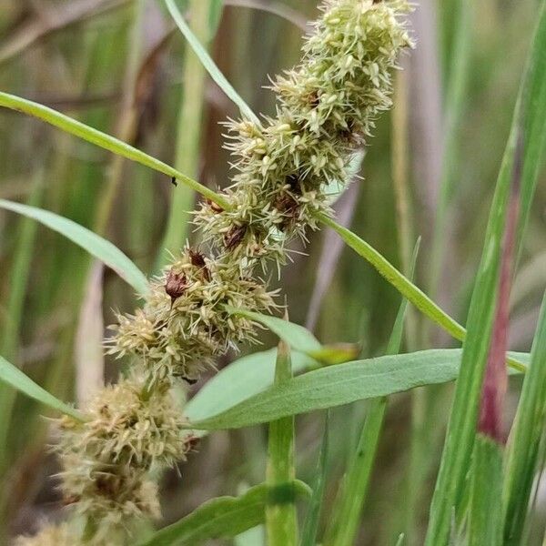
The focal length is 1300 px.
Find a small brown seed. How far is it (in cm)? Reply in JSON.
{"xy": [176, 285], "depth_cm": 12.1}
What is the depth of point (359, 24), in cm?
11.4
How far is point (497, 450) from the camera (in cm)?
10.8
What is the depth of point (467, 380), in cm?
11.3
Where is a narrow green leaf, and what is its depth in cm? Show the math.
Location: (342, 387)
Opposite edges: (189, 425), (528, 354)
Span in the image = √((528 - 189)² + (425 - 354)²) = 346 px
True span ≈ 3.3 cm
Distance = focal length · true span / span in the image = 1300 · 3.3 / 346 = 12.4 cm
